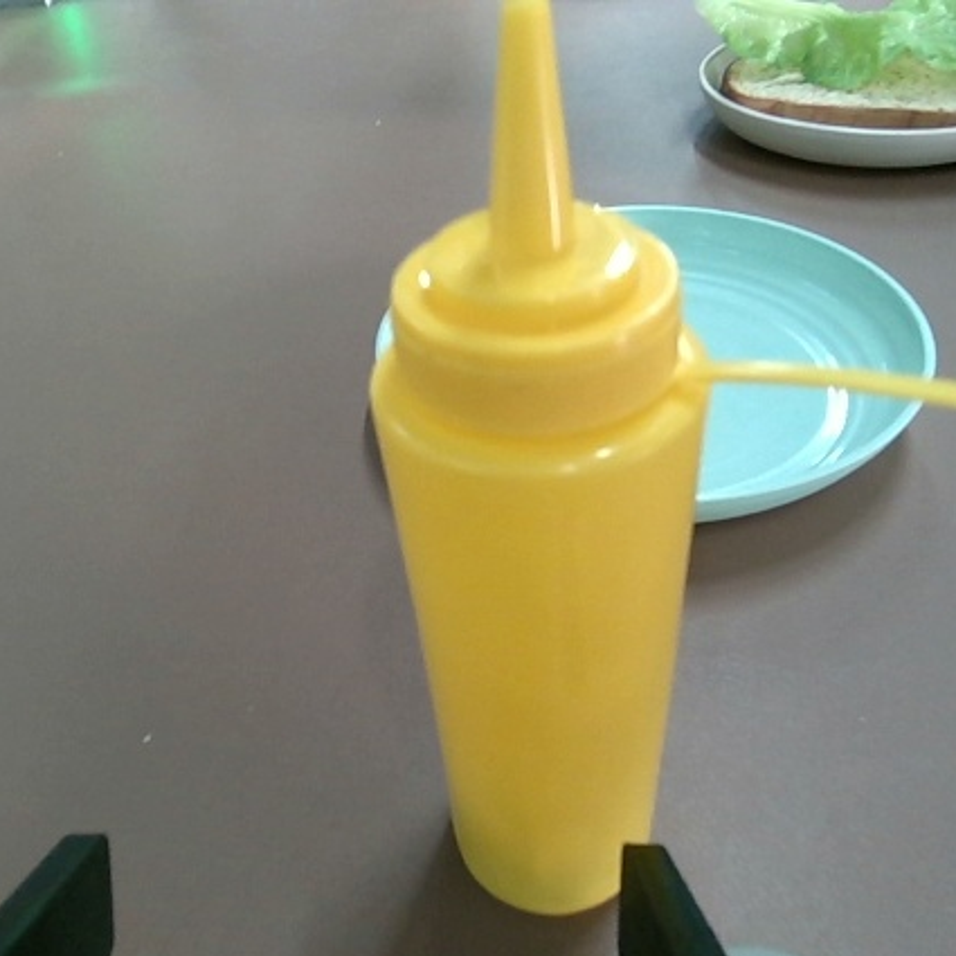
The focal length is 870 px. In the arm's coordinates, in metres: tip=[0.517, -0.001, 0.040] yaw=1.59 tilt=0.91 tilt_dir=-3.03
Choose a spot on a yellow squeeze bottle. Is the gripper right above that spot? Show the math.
Yellow squeeze bottle: at (538, 406)
Spot straight below the gripper: (406, 951)
Offset right in the picture ≈ 0.034 m
Offset up in the picture ≈ 0.009 m
Picture right, in the arm's axes = (cos(yaw), sin(yaw)) = (cos(1.59), sin(1.59)) = (-0.019, 1.000)
Picture up, in the arm's axes = (-sin(yaw), cos(yaw)) = (-1.000, -0.019)
Move = offset right × picture right + offset up × picture up = 0.034 × (-0.019, 1.000) + 0.009 × (-1.000, -0.019) = (-0.010, 0.034) m
Target = tip + move = (0.517, -0.001) + (-0.010, 0.034) = (0.507, 0.033) m
Distance to move = √((-0.010)² + 0.034²) = 0.035 m
Lined up (within 0.02 m)? 0.035 ≥ 0.02, so no
